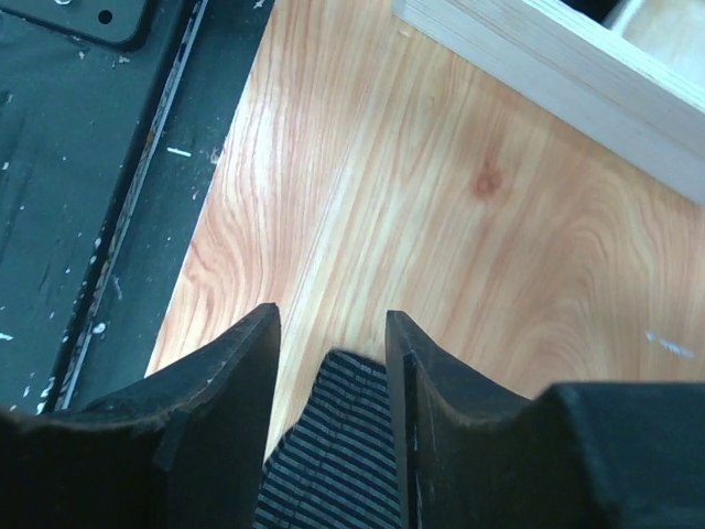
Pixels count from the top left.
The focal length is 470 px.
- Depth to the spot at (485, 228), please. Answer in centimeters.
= 20.6
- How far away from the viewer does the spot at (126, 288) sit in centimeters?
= 22.8
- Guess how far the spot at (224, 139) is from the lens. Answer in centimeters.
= 22.8
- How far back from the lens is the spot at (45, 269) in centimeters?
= 20.9
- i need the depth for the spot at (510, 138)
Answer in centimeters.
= 20.6
